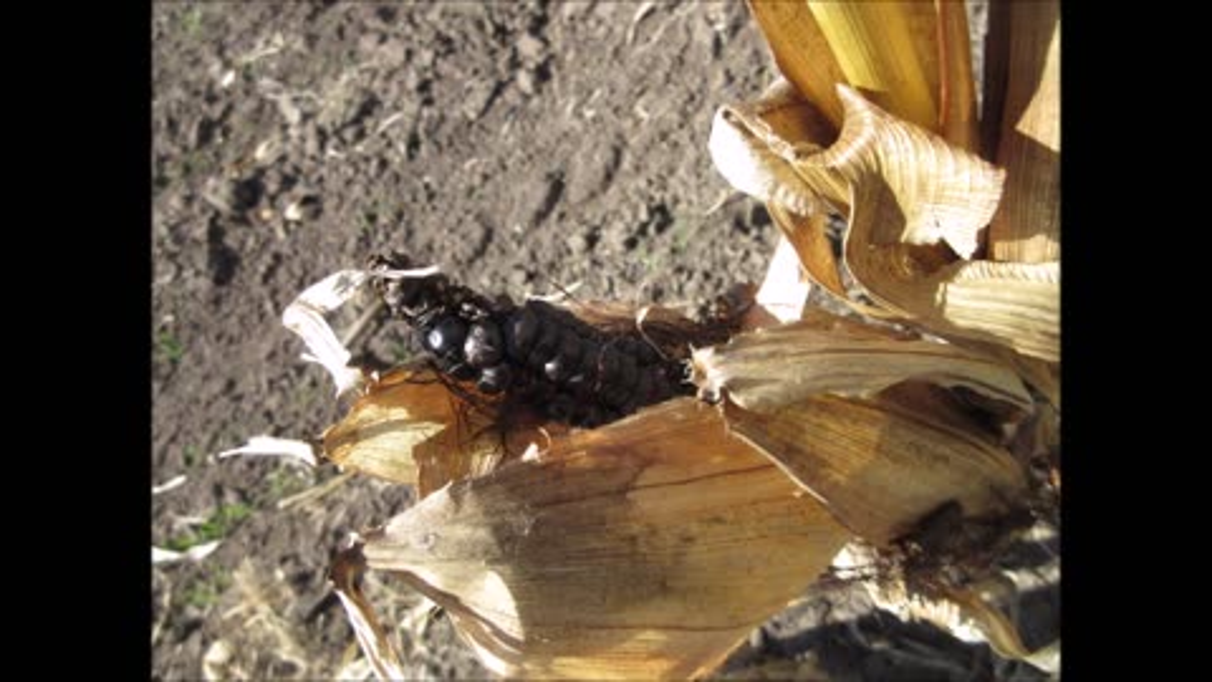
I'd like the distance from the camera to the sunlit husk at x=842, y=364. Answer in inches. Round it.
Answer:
approximately 23 inches
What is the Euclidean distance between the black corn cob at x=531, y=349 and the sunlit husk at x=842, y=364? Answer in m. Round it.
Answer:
approximately 0.10 meters
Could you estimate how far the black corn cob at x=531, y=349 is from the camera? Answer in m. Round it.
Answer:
approximately 0.60 meters
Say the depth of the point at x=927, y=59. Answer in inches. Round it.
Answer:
approximately 25 inches
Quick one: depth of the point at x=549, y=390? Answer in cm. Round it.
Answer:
approximately 61 centimeters
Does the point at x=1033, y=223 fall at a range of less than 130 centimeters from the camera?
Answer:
yes
